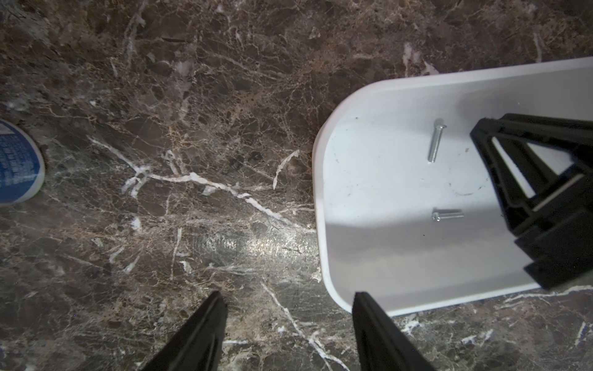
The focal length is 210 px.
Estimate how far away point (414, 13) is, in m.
0.17
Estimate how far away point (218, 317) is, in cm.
8.1
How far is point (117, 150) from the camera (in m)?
0.17
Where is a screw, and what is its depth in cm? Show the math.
Pixel: (437, 215)
Opposite edges: (431, 216), (464, 216)
Size in the image = 464 - 431 = 33 px
Physical size ≈ 3.6 cm
Distance from the camera = focal length · physical size / size in the image = 210 · 3.6 / 33 = 22.9 cm
